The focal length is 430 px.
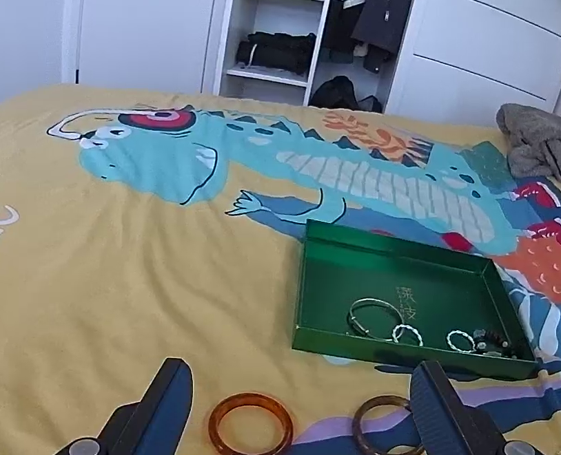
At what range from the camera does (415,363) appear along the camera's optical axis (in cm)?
43.7

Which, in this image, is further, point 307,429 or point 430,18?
point 430,18

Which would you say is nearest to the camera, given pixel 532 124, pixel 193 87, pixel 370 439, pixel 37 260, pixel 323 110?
pixel 370 439

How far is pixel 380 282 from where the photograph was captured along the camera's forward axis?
22.25 inches

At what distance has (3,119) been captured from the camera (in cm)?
90.9

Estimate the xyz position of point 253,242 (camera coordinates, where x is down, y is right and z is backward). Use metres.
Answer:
(0.021, -0.037, -0.592)

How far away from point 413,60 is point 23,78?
1.991 meters

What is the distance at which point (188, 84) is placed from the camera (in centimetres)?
227.6

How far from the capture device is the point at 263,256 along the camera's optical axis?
22.50 inches

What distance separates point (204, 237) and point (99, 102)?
752mm

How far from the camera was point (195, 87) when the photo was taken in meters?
2.286

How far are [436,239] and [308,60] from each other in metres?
1.295

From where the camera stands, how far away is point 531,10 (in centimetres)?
135.0

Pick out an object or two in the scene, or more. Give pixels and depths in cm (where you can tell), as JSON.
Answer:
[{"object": "orange bangle", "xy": [251, 429]}, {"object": "brown bangle", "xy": [385, 429]}, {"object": "green tray", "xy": [327, 278], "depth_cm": 55.3}, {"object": "grey cloth", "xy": [551, 147], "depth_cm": 88.3}]

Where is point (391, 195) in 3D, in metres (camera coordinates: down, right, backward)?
(-0.061, 0.210, -0.786)

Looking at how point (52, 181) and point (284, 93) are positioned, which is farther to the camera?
point (284, 93)

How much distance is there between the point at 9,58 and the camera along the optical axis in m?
1.771

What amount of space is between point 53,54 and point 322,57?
1.637 m
